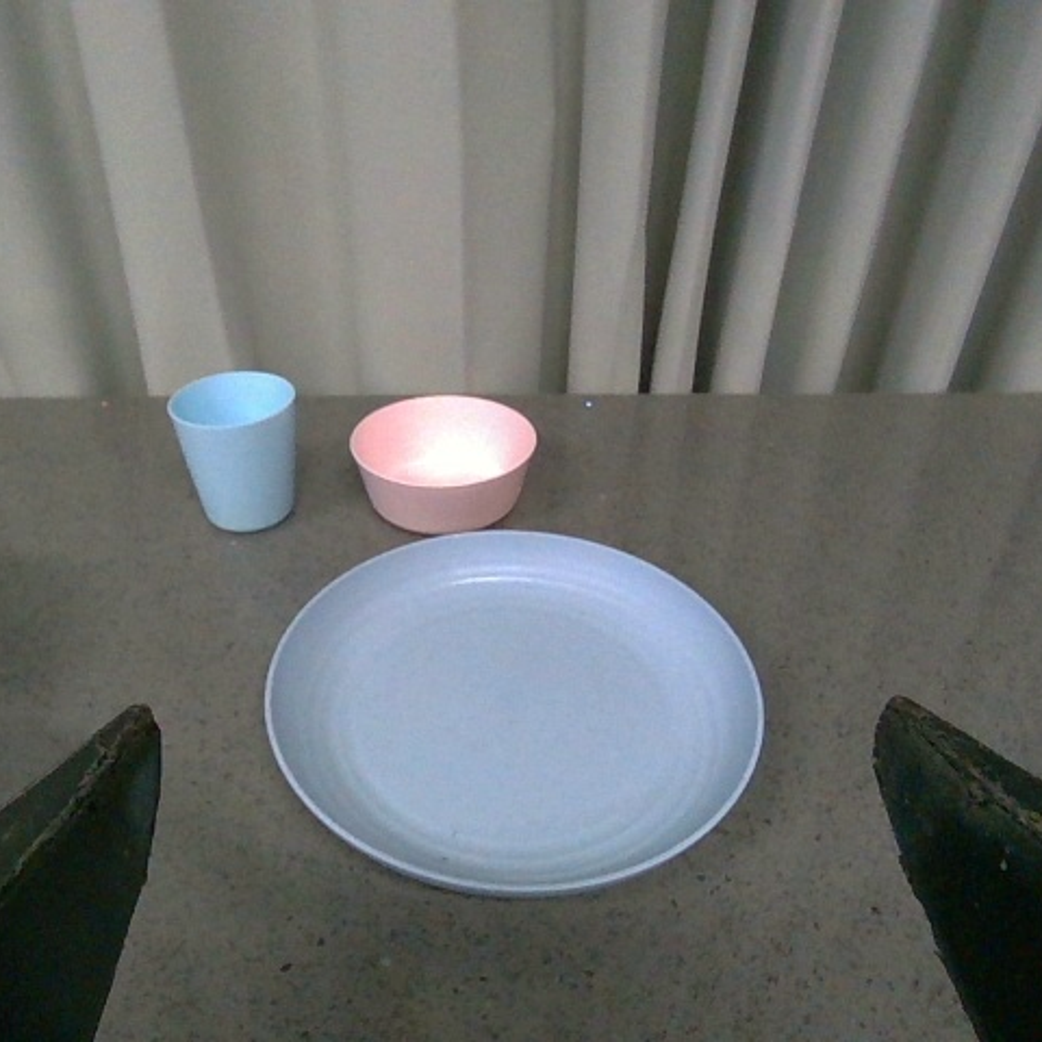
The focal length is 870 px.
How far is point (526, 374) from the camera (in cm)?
72.5
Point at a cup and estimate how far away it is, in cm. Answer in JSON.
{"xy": [257, 467], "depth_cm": 51.4}
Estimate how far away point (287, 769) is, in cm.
34.6
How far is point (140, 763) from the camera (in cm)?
9.2
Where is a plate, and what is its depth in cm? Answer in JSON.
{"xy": [517, 715], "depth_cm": 40.3}
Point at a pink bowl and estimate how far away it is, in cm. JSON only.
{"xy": [446, 456], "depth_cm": 59.9}
